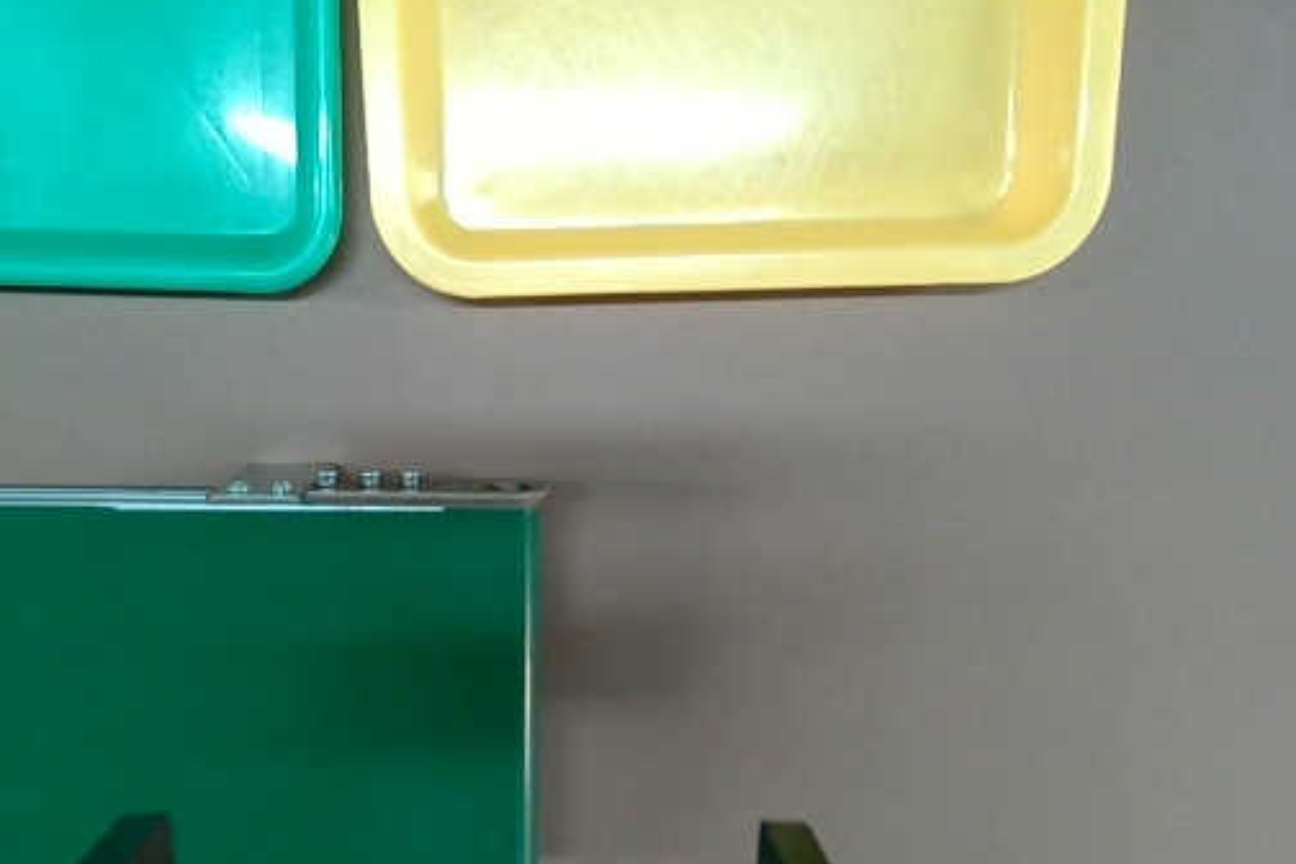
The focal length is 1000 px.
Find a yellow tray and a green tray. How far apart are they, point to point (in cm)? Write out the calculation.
Yellow tray: pixel (741, 261), depth ≈ 36.4 cm
Green tray: pixel (24, 261), depth ≈ 36.7 cm
Gap across the image ≈ 26.5 cm
Depth gap = 36.7 - 36.4 = 0.3 cm
Total distance = √(gap across the image² + depth gap²) = √(26.5² + 0.3²) = 26.5 cm
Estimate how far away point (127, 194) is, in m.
0.38
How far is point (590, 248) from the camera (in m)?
0.37
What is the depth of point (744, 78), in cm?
37.2
